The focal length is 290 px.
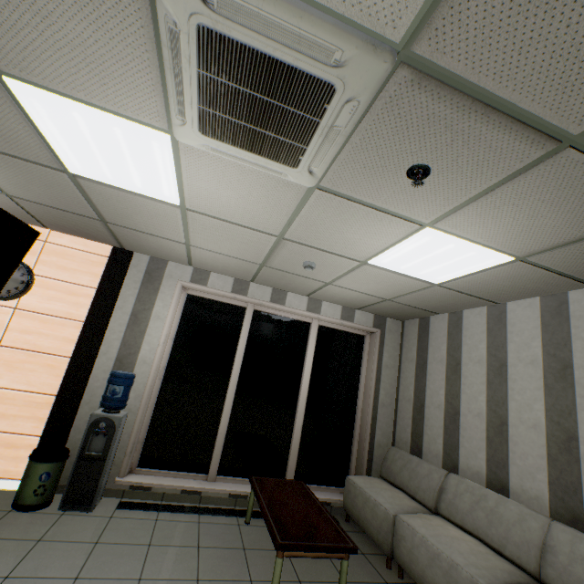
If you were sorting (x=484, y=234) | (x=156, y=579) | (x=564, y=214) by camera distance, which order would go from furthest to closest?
(x=156, y=579)
(x=484, y=234)
(x=564, y=214)

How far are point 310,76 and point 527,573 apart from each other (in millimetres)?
4311

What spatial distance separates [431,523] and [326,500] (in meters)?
1.67

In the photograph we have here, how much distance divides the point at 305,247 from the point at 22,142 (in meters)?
2.55

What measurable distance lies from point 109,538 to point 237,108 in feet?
13.5

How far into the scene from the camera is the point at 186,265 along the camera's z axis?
4.71 metres

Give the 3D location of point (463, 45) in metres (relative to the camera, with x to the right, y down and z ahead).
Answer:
(0.67, -0.97, 1.15)

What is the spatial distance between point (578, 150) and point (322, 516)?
12.4 feet

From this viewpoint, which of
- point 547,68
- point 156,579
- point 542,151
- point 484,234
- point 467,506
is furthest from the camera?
point 467,506

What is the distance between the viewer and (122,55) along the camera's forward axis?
1.45m

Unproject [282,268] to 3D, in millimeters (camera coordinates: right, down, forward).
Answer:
(-132, -319, 4008)

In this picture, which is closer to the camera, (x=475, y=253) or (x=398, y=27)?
(x=398, y=27)

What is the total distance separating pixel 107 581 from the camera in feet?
8.11

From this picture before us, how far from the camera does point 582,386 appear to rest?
278 centimetres

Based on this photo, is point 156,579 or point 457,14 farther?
point 156,579

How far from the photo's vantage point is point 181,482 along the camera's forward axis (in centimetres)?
408

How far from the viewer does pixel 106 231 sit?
3.87m

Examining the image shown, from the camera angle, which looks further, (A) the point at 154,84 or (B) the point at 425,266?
(B) the point at 425,266

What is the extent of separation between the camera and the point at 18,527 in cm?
291

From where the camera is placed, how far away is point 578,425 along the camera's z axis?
2.73 m

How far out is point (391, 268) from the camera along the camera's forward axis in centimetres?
334

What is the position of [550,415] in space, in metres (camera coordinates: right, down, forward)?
(2.62, 1.25, 2.96)

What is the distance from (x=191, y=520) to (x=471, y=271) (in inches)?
173
